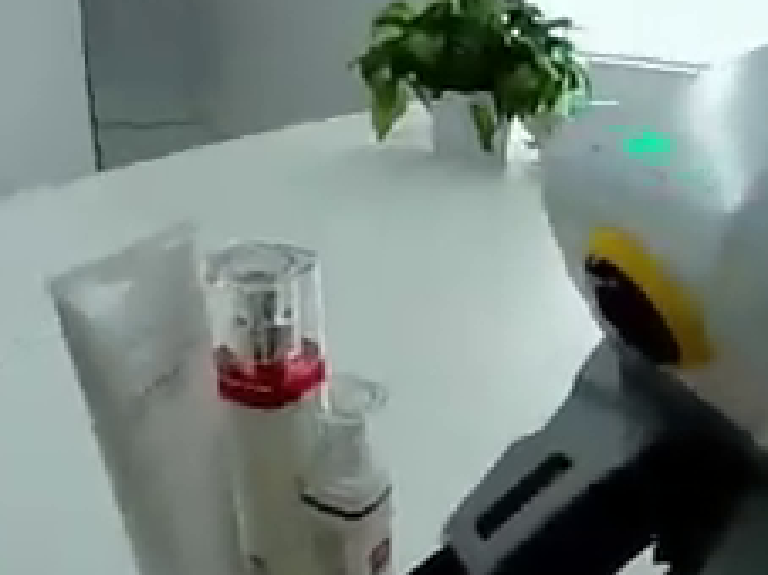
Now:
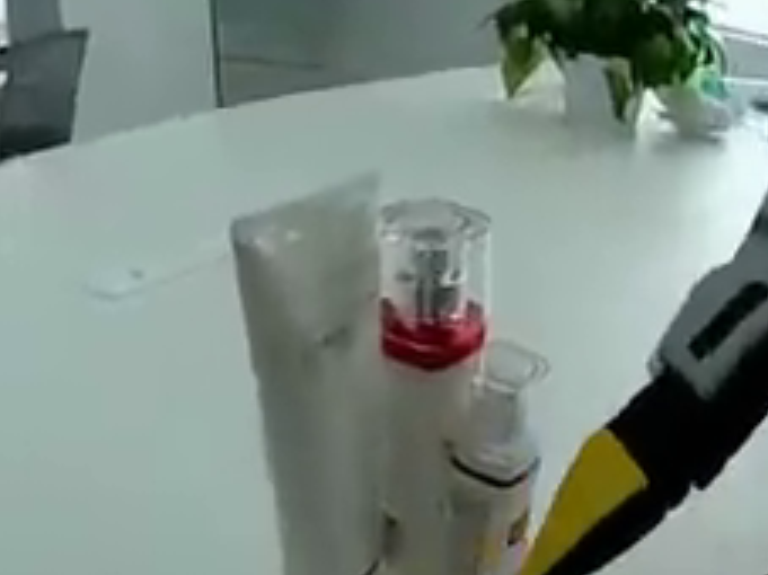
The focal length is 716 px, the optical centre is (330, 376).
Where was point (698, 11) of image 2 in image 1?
[560, 39]
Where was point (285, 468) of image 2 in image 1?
[135, 514]
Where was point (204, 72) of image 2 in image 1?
[83, 138]
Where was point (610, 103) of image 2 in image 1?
[477, 136]
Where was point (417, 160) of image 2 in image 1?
[287, 210]
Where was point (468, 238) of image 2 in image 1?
[294, 276]
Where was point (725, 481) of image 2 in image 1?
hidden
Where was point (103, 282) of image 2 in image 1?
out of view
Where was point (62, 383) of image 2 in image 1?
out of view
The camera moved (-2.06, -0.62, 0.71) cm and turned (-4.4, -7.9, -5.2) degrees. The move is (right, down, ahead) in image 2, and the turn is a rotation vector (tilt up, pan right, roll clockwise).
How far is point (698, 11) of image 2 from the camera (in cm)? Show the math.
Match in image 1: (560, 39)
Lens distortion: too large to triangulate
Estimated depth ≈ 98.7 cm
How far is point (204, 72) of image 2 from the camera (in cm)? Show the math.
Match in image 1: (83, 138)
Lens distortion: too large to triangulate
Estimated depth ≈ 302.0 cm
